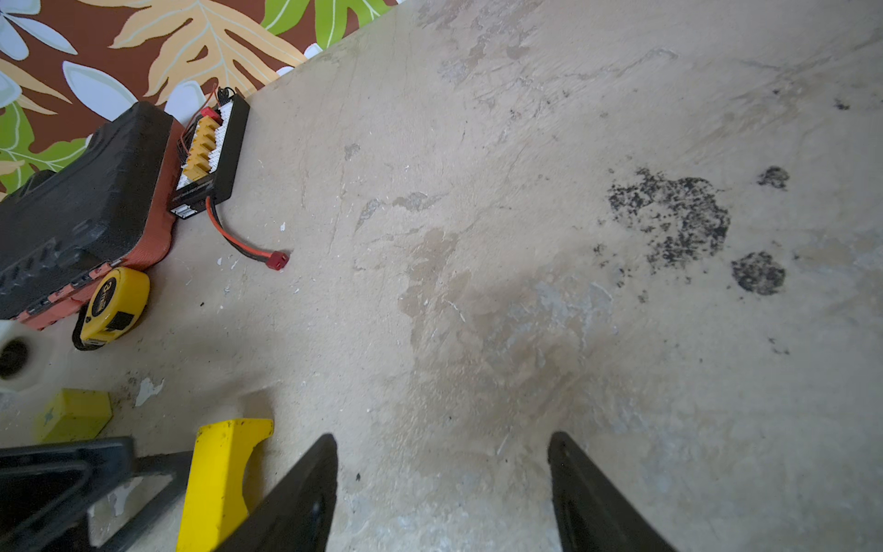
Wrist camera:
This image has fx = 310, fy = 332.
(1) Is the small yellow block @ (74,414) positioned to the left or right of the gripper in this frame?
Solution: left
